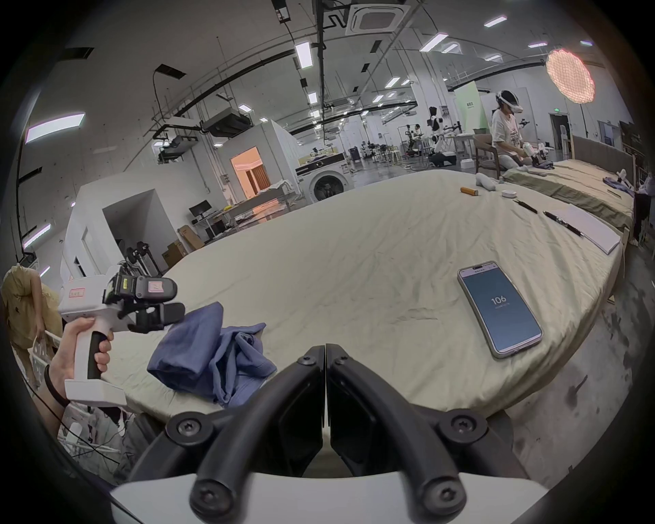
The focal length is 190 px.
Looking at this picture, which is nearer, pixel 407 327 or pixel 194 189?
pixel 407 327

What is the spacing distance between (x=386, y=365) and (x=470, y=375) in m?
0.10

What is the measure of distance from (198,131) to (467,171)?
316.82 inches

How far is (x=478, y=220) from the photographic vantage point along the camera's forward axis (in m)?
0.36

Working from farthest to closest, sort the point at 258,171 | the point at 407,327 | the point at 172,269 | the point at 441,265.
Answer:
the point at 258,171
the point at 172,269
the point at 441,265
the point at 407,327

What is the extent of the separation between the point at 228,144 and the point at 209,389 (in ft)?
26.17

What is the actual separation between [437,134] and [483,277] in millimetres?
5214

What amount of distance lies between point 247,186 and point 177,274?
7.02 meters

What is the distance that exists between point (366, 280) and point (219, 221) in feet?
22.22

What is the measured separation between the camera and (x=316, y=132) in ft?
23.37

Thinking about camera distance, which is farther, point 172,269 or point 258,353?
point 172,269

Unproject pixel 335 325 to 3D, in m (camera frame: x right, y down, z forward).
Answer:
(0.011, 0.092, 0.276)

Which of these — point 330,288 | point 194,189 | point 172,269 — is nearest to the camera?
point 330,288

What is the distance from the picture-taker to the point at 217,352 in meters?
0.23

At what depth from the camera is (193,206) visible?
500.8cm

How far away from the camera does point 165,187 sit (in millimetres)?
4214

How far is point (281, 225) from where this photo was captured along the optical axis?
93.3 centimetres

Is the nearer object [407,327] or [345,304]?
[407,327]

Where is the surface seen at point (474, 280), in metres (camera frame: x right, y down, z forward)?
(0.212, 0.026, 0.228)

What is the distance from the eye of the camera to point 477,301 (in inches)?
7.86

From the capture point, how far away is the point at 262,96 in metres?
6.21

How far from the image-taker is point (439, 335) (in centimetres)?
19.5

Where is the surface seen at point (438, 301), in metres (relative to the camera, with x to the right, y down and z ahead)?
(0.153, 0.054, 0.237)
